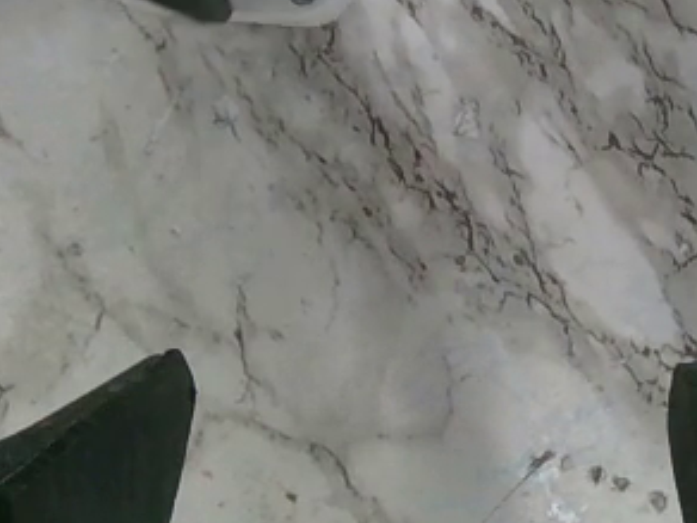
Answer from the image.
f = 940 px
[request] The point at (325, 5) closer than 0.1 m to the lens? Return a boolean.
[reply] False
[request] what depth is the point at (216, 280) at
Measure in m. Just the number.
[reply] 0.267
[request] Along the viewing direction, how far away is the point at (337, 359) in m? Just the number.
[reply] 0.264
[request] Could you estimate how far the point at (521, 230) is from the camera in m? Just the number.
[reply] 0.265
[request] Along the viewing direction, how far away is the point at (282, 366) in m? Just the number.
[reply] 0.264
